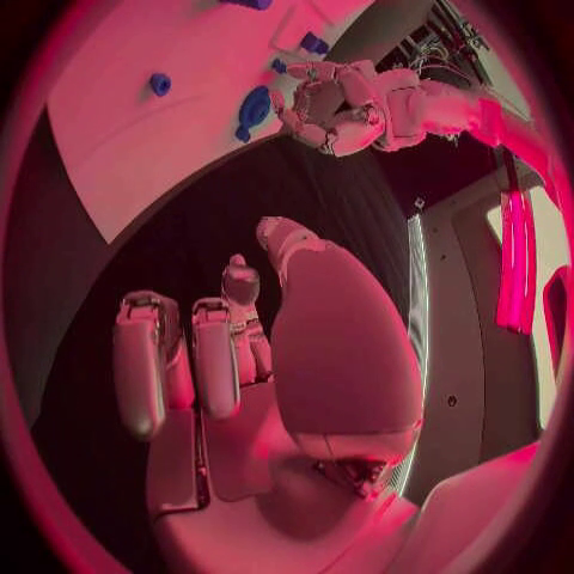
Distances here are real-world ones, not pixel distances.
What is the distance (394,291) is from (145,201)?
1.840 meters

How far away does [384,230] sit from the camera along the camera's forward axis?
4.903 ft

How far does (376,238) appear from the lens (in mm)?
1304

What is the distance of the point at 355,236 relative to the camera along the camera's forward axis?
105.3cm

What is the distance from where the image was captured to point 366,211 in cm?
125.9

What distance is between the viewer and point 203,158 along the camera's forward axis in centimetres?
19.4

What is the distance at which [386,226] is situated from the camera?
1588 millimetres

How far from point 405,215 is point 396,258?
1.580 meters

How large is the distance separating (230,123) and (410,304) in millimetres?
2409

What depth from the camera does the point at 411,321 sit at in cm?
164.8

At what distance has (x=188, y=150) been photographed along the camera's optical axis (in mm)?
154

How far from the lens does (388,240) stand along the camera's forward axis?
1519 mm

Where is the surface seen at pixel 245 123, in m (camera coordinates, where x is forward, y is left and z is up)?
(0.191, 0.056, 0.194)

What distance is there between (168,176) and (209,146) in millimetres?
71

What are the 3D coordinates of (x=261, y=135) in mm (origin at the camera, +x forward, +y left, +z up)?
(287, 47, 259)

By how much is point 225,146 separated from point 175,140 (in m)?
0.112

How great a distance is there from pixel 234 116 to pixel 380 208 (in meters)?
1.882

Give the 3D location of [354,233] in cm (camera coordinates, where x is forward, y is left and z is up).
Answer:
(104.4, -50.1, 29.4)
